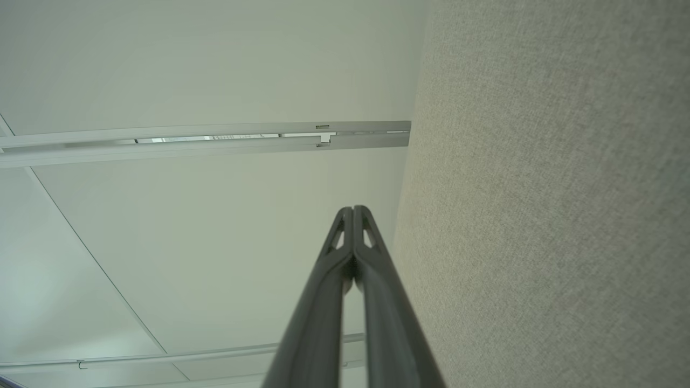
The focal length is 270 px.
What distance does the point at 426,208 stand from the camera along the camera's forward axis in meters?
0.322

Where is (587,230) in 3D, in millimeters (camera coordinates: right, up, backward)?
(116, -18, -124)

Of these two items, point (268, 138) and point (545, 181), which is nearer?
point (545, 181)

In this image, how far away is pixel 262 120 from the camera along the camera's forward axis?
61.7 cm

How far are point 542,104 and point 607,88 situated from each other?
0.034m

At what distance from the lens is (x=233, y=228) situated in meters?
0.735

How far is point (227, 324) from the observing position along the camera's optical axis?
0.932 metres

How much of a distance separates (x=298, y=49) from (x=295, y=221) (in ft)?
1.445

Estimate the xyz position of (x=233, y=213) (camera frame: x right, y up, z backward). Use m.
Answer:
(-0.299, -0.057, -0.713)

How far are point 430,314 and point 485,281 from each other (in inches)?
5.42

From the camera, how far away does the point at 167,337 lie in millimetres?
920

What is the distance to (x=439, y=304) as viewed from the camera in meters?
0.292

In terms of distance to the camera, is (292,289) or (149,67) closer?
(149,67)

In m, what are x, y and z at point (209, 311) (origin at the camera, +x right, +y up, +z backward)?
(-0.452, -0.400, -0.881)

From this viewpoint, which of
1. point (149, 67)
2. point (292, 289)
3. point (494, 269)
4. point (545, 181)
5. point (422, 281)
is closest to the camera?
point (545, 181)

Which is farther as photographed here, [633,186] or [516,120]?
[516,120]

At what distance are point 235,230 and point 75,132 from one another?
414mm

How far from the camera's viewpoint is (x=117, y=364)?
954 millimetres

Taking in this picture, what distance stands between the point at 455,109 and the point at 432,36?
0.363ft

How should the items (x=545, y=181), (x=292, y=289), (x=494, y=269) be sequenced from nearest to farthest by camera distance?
(x=545, y=181) < (x=494, y=269) < (x=292, y=289)

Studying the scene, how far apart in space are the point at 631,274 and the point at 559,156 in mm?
62

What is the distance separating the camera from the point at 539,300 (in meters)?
0.152

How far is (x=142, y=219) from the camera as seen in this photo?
0.674 meters
